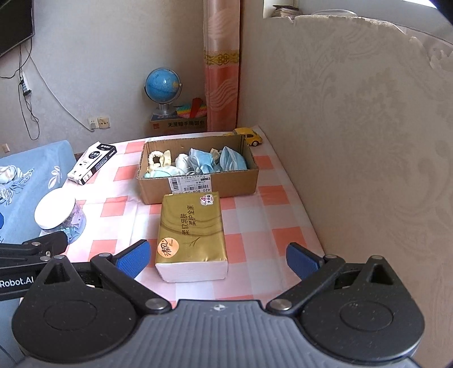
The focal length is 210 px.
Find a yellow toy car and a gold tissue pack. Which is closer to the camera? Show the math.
Yellow toy car: at (254, 139), depth ≈ 57.1 cm
Gold tissue pack: at (191, 239), depth ≈ 28.7 cm
Depths: 28.7 < 57.1
Answer: gold tissue pack
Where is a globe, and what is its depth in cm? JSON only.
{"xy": [162, 85], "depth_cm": 103.2}
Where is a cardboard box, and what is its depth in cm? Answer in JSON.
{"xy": [241, 182], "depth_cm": 40.7}
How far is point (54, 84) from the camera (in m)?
1.00
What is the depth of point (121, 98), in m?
1.22
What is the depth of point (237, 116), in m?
1.02
